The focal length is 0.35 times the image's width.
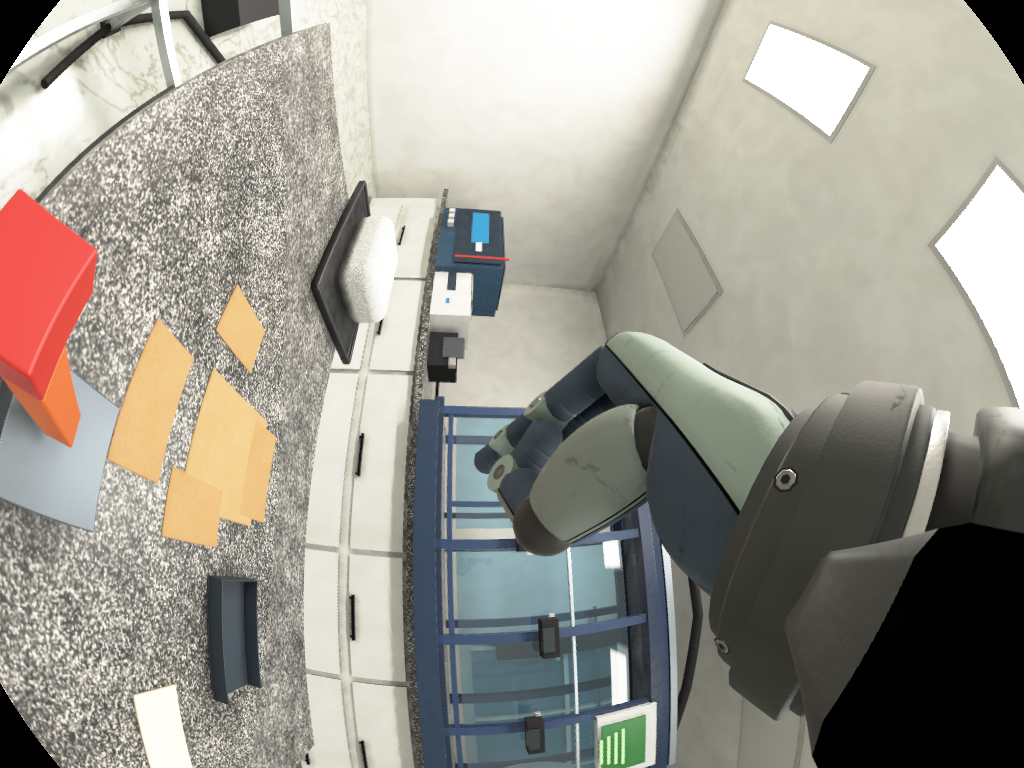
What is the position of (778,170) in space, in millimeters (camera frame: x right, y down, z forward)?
(1888, -1513, 1712)

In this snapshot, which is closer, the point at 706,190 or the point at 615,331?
the point at 706,190

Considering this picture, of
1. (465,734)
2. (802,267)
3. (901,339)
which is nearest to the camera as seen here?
(901,339)

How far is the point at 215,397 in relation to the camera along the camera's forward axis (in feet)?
1.429

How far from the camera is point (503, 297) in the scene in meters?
5.043

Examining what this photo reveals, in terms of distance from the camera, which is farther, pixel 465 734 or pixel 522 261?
pixel 522 261

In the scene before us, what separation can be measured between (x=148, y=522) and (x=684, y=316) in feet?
11.799

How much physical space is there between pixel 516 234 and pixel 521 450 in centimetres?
468.2

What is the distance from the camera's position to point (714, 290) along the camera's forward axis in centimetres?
261.1

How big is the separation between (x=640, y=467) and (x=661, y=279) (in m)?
3.926

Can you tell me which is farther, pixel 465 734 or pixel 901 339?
pixel 465 734

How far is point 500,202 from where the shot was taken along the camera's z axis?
12.842 feet

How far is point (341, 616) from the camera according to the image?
159.0cm

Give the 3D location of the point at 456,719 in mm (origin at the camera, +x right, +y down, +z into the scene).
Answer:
(-294, 1777, 1285)

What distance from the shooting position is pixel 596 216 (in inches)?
162.08

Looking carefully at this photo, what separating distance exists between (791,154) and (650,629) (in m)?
3.202

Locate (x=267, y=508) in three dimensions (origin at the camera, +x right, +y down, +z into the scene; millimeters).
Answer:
(-512, 261, 596)

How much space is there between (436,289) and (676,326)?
2.283m

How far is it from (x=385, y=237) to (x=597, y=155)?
337.0cm

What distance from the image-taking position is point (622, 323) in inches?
175.49

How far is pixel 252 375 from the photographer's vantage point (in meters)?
0.560

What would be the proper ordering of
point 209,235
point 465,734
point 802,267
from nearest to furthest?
1. point 209,235
2. point 465,734
3. point 802,267

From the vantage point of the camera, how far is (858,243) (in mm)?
1213
